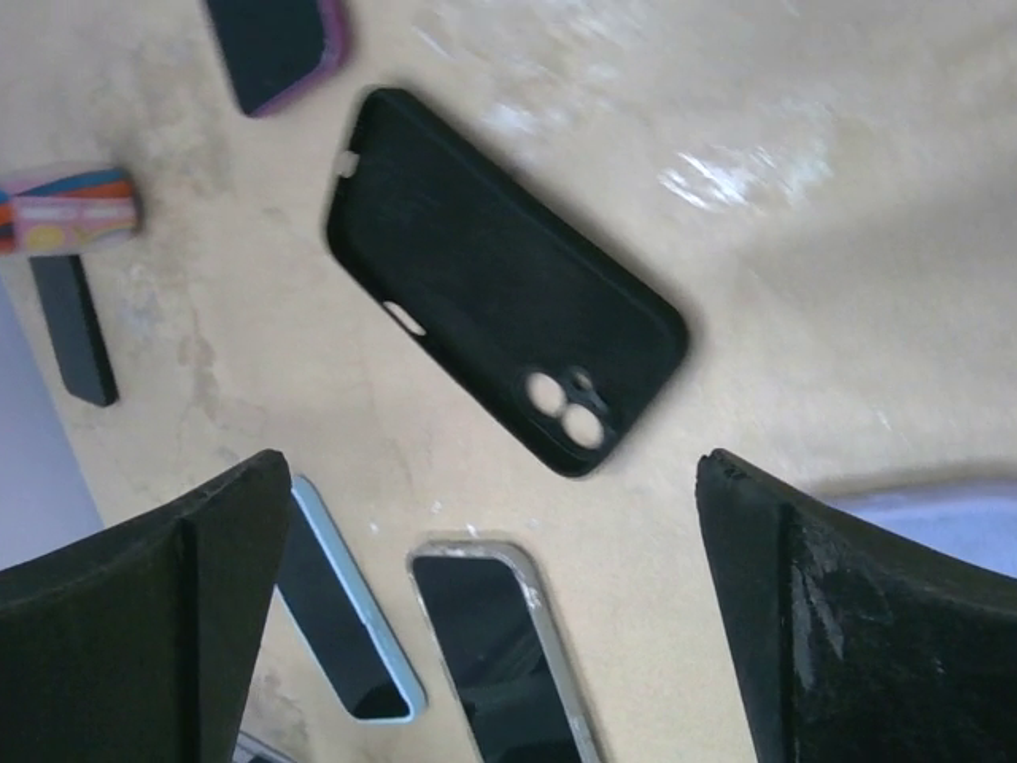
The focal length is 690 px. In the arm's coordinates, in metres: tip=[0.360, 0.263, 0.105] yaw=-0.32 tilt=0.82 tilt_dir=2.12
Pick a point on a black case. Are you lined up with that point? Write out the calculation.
Black case: pixel (523, 302)
Where the gripper would land if it went straight down: (672, 356)
Error right in the image: about -0.057 m
Error up in the image: about 0.007 m
Image right, in the arm's axes = (cos(yaw), sin(yaw)) = (cos(-0.32), sin(-0.32)) = (0.949, -0.315)
Image up, in the arm's axes = (-sin(yaw), cos(yaw)) = (0.315, 0.949)
Move = error right * image right + error up * image up = -0.057 * (0.949, -0.315) + 0.007 * (0.315, 0.949) = (-0.052, 0.025) m
Target = tip + move = (0.360, 0.263) + (-0.052, 0.025) = (0.308, 0.288) m
Distance to move = sqrt((-0.052)^2 + 0.025^2) = 0.058 m
Lined up (within 0.02 m)? 0.058 >= 0.02, so no
